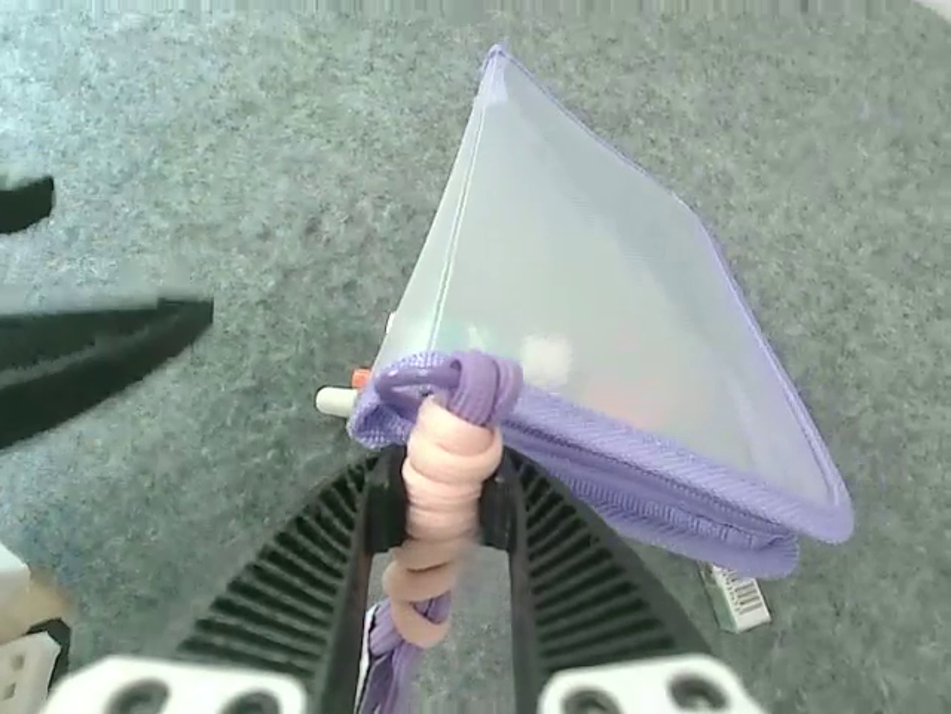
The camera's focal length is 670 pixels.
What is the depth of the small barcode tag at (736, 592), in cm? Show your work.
Actual size ~ 1.9 cm
Opposite edges: (712, 602), (758, 585)
Size in the image = sqrt((758 - 712)**2 + (602 - 585)**2) = 49 px
Distance from the camera = focal length * actual size / size in the image = 670 * 1.9 / 49 = 26.0 cm
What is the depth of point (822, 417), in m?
0.294
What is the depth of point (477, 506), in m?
0.126
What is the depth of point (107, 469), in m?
0.278
